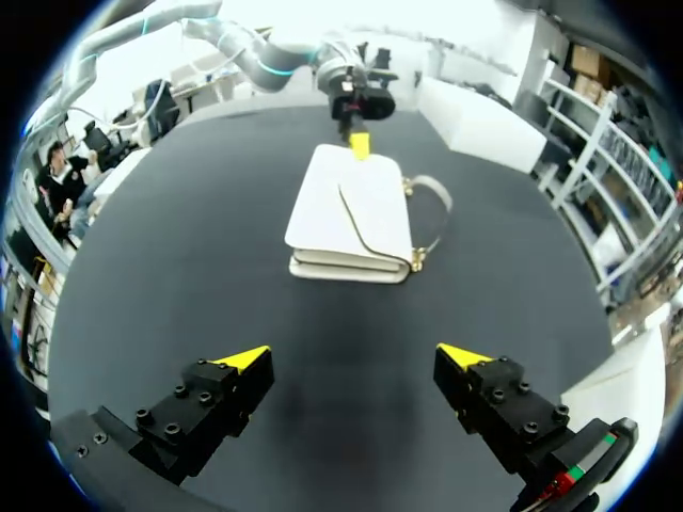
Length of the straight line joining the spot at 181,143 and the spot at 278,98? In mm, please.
Best guess: 424 millimetres.
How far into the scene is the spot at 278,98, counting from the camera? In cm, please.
About 68.5 centimetres from the camera.
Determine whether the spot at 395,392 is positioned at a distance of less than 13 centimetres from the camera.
no
